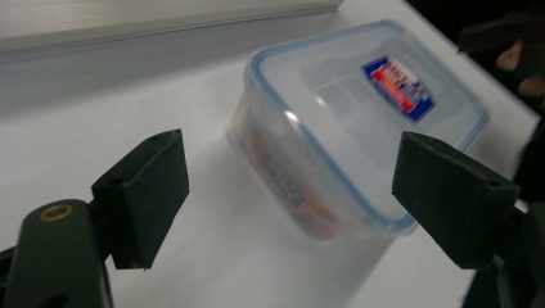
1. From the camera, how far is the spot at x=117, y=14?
Looks like 20.8 cm.
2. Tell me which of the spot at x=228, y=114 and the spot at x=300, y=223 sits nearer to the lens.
The closer one is the spot at x=300, y=223.
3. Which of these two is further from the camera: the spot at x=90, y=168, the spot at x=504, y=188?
The spot at x=90, y=168 is the more distant one.
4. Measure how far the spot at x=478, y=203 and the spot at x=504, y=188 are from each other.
0.7 cm or so.
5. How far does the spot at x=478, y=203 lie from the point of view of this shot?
It's roughly 7.2 cm from the lens.
